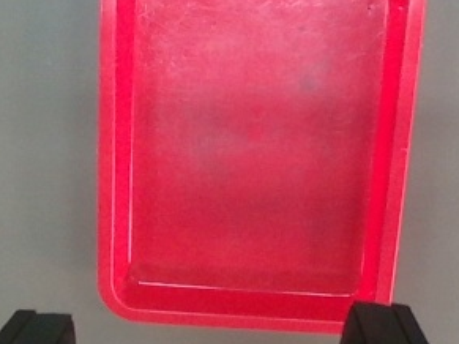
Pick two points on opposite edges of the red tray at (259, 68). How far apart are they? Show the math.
Actual span ≈ 26.2 cm
Edge pixels: (100, 129), (407, 148)
Span in pixels = √((407 − 100)² + (148 − 129)²) = 308 px
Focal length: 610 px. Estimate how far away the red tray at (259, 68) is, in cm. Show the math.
Depth = focal length × actual span / span in pixels = 610 × 26.2 / 308 = 51.9 cm
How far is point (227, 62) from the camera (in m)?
0.534
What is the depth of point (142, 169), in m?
0.556
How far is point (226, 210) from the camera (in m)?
0.561
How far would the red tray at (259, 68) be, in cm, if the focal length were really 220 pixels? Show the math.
Depth = focal length × actual span / span in pixels = 220 × 26.2 / 308 = 18.7 cm
